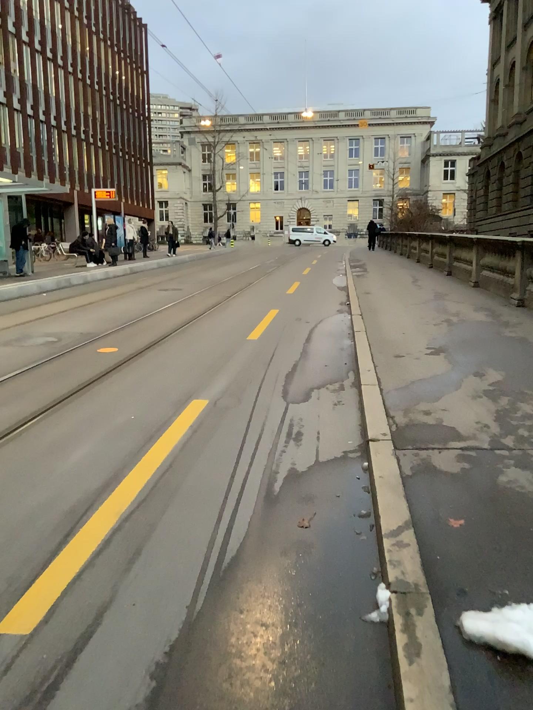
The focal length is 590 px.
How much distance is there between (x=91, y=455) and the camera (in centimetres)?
397

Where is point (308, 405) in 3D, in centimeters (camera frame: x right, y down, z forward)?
(35, 48, 490)

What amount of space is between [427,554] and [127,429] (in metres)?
2.61

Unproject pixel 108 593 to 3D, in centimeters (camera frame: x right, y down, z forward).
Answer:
(-65, 102, 244)

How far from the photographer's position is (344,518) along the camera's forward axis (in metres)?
3.02

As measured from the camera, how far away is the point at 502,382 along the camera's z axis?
494 cm

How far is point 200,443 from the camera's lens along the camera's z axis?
4.11m

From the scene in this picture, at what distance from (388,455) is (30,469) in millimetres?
2273

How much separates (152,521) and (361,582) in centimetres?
113

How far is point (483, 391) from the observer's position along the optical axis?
4.76 meters

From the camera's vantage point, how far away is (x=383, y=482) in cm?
331

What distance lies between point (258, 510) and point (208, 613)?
34.3 inches

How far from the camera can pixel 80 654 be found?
2.09 meters

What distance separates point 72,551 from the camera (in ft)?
9.02

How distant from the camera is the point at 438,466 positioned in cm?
342

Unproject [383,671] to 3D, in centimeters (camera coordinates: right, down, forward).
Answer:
(39, 109, 198)

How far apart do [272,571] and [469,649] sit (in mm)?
895

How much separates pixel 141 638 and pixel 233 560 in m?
0.60
